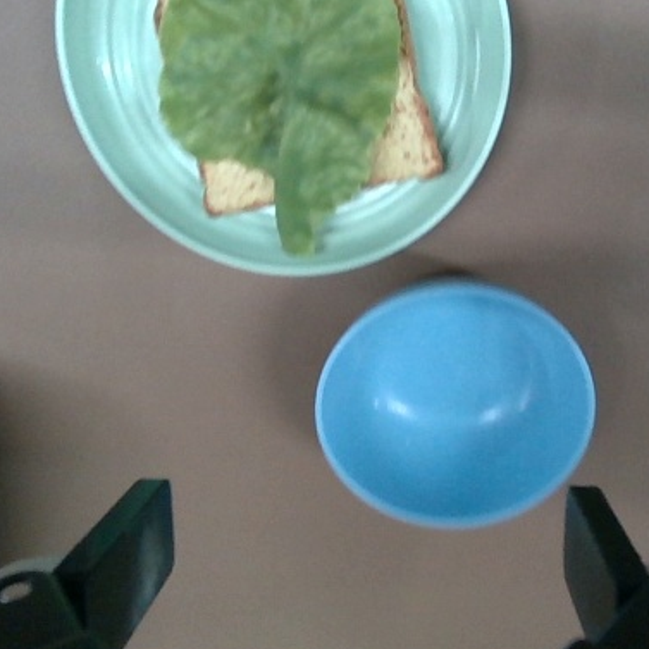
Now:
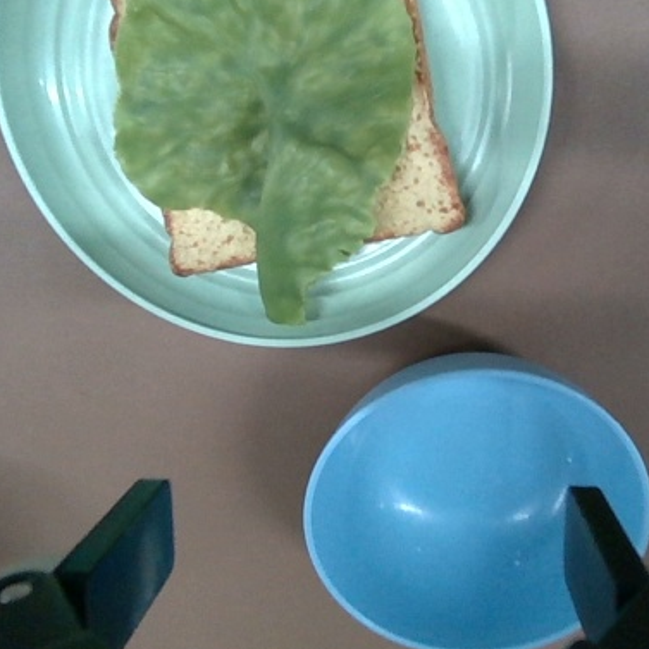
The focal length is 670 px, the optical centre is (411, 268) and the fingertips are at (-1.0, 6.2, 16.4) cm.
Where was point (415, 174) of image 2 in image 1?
[402, 131]
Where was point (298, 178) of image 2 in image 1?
[308, 135]
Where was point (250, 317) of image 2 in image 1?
[269, 251]
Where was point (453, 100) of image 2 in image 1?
[432, 71]
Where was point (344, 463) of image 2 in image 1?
[347, 372]
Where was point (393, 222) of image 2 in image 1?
[384, 171]
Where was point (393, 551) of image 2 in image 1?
[388, 444]
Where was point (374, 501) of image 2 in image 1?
[371, 404]
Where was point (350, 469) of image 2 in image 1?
[351, 376]
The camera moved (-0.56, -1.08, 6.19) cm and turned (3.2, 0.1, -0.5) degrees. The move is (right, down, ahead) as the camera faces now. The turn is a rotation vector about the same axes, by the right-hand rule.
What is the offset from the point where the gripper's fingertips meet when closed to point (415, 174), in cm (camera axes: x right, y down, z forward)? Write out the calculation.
Same point in image 1: (402, 131)
Lens distortion: small
Corrected for the turn = (402, 131) rotated by (-3.2, -0.1, 0.5) degrees = (402, 170)
Shift in x = 402 − 415 = -13 px
Pixels from centre = 402 − 411 = -9 px
Depth = (focal length × move right − pixels from centre × move ahead) ÷ shift = (670 × (-0.56) − (-9) × 6.19) ÷ (-13) = (-375.2 − (-55.71)) ÷ (-13) = -319.49 ÷ (-13) = 24.6 cm
Right of the camera = (x − centre x) × depth ÷ focal length = (415 − 411) × 24.6 ÷ 670 = 0.1 cm
Down from the camera = (y − centre y) × depth ÷ focal length = (174 − 268) × 24.6 ÷ 670 = -3.5 cm
Offset = (right, down, depth) − fingertips = (0.1, -3.5, 24.6) − (-1.0, 6.2, 16.4) = (1.1, -9.7, 8.2) cm
Is that point where the fingertips would close? no
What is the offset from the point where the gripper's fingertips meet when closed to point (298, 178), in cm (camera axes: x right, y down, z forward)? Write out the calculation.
Same point in image 1: (308, 135)
Lens distortion: small
Corrected for the turn = (308, 135) rotated by (-3.2, -0.1, 0.5) degrees = (309, 173)
Shift in x = 309 − 298 = 11 px
Pixels from centre = 309 − 411 = -102 px
Depth = (focal length × move right − pixels from centre × move ahead) ÷ shift = (670 × (-0.56) − (-102) × 6.19) ÷ 11 = (-375.2 − (-631.38)) ÷ 11 = 256.18 ÷ 11 = 23.3 cm
Right of the camera = (x − centre x) × depth ÷ focal length = (298 − 411) × 23.3 ÷ 670 = -3.9 cm
Down from the camera = (y − centre y) × depth ÷ focal length = (178 − 268) × 23.3 ÷ 670 = -3.1 cm
Offset = (right, down, depth) − fingertips = (-3.9, -3.1, 23.3) − (-1.0, 6.2, 16.4) = (-2.9, -9.3, 6.9) cm
Is that point where the fingertips would close? no
